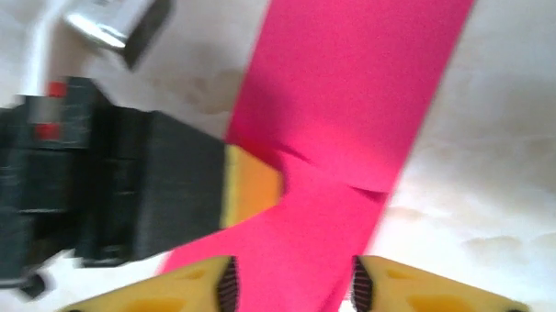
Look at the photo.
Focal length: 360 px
Straight-line range from the fingertips to the paper @ (x=358, y=38): 11.4 cm.
